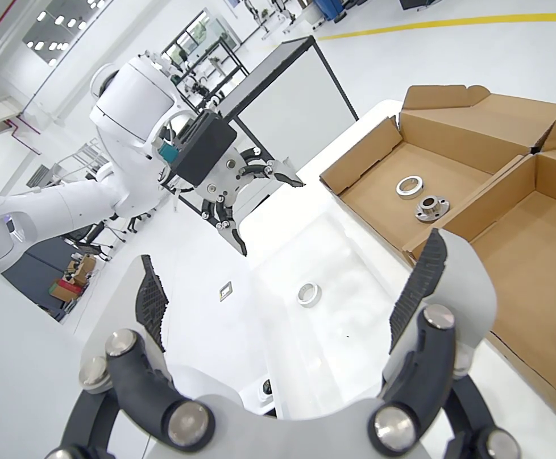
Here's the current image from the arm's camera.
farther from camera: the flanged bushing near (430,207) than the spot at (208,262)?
no
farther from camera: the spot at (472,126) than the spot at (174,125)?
yes
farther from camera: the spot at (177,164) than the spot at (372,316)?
no
